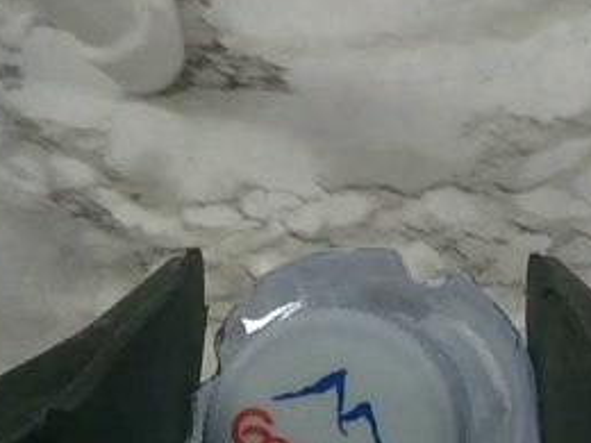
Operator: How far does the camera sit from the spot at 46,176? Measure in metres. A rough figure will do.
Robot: 0.39 metres
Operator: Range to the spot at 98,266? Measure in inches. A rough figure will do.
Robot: 15 inches
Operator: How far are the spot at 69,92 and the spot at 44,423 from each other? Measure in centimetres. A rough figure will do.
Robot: 33 centimetres
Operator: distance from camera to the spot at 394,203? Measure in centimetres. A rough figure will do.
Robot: 35 centimetres
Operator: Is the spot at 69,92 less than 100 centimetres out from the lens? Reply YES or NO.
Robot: YES
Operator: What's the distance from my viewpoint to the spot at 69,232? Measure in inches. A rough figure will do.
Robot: 15 inches
